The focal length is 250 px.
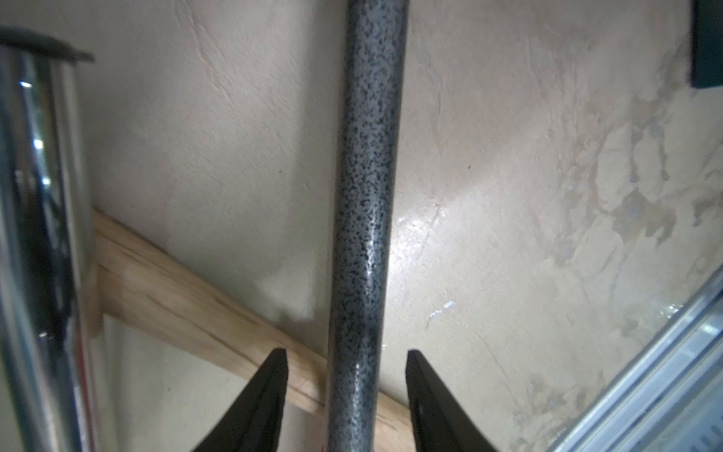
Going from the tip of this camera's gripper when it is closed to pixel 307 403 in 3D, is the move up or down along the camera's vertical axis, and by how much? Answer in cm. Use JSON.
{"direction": "down", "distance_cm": 3.4}

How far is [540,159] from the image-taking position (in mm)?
132

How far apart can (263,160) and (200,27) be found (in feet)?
0.170

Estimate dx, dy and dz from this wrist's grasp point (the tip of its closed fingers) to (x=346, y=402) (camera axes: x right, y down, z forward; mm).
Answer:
(-2, 21, 10)

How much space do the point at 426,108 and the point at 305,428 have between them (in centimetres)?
17.4

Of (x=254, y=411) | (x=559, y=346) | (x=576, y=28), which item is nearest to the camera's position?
(x=254, y=411)

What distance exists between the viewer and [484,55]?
0.116m

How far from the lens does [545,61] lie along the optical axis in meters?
0.121

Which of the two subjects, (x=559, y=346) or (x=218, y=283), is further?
(x=559, y=346)

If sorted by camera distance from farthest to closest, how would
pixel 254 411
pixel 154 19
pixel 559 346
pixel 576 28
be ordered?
pixel 559 346, pixel 576 28, pixel 154 19, pixel 254 411

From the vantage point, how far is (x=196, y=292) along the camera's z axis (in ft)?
0.353

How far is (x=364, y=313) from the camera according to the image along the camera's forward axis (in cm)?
10.1

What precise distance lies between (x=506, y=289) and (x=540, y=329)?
0.040m

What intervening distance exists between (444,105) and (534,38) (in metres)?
0.052

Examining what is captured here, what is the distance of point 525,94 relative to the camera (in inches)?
4.85

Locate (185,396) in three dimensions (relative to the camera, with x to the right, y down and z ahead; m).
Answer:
(-0.085, 0.085, 0.130)

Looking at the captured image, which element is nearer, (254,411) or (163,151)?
(254,411)

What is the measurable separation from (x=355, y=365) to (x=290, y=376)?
3.7cm

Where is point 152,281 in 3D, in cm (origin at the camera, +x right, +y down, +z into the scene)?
(-7.8, 2.3, 9.9)

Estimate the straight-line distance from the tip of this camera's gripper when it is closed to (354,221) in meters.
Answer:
0.050

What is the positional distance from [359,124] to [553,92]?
107mm

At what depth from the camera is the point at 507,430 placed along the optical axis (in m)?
0.171

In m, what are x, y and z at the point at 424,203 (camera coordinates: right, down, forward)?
(0.038, -0.008, 0.127)

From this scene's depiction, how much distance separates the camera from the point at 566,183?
0.138 m

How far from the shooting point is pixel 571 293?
154 millimetres

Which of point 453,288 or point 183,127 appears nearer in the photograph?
point 183,127

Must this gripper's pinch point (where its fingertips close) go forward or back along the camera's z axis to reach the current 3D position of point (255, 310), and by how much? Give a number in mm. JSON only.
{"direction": "forward", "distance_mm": 31}
